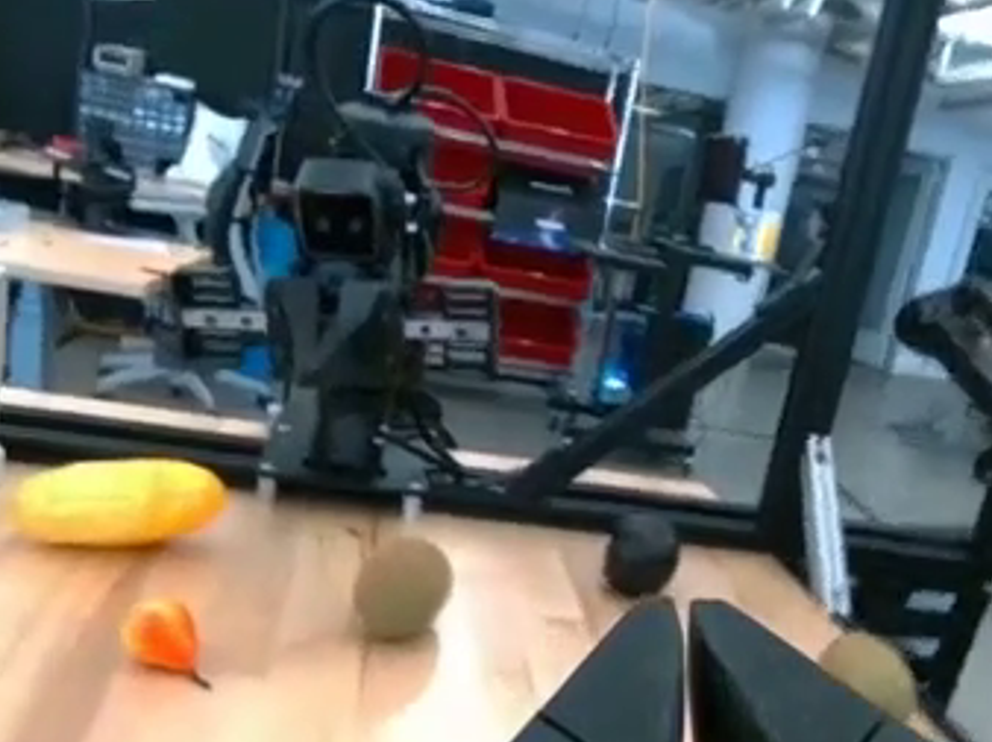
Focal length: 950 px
remaining gripper advance to the small orange toy fruit near (159, 623) in cm? -> ~30.7 centimeters
Operator question: is the small orange toy fruit near (159, 623) on the right of the gripper? -> nope
